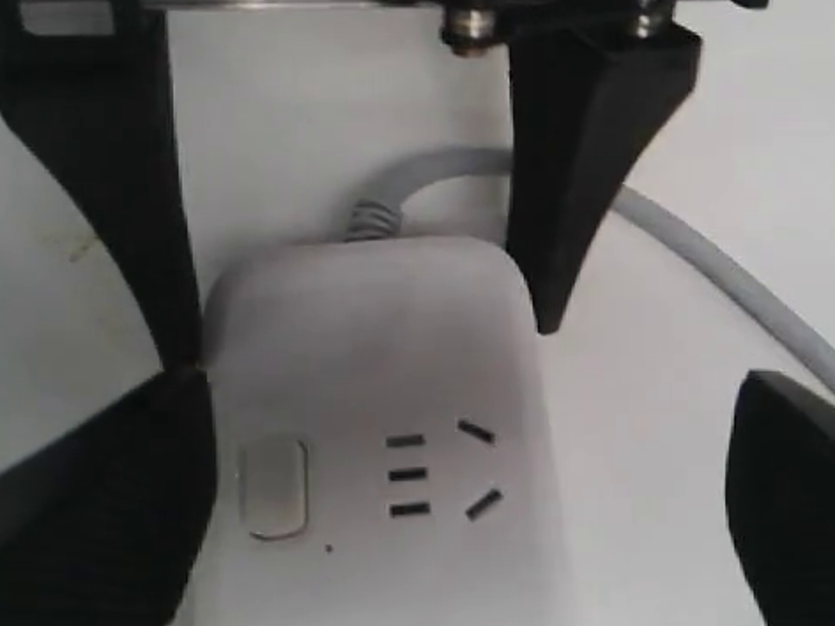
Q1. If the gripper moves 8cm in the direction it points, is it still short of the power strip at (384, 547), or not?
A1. no

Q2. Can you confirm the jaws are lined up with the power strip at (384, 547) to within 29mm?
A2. no

